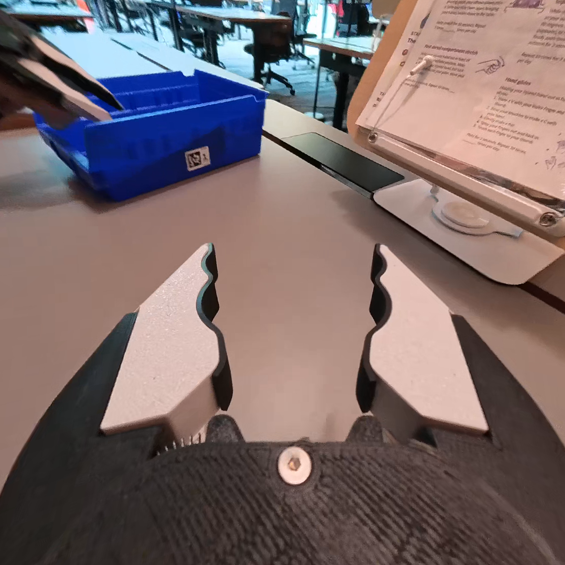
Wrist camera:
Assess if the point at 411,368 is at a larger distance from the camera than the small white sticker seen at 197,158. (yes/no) No
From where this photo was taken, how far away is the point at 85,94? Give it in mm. Roughly 381 mm from the viewpoint.
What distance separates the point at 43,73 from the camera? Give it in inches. 12.3 in from the camera.
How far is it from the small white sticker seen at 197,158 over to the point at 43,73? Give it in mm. 184 mm or so.
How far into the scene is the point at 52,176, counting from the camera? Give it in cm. Roughly 43.5 cm.
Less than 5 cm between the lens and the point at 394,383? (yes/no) No
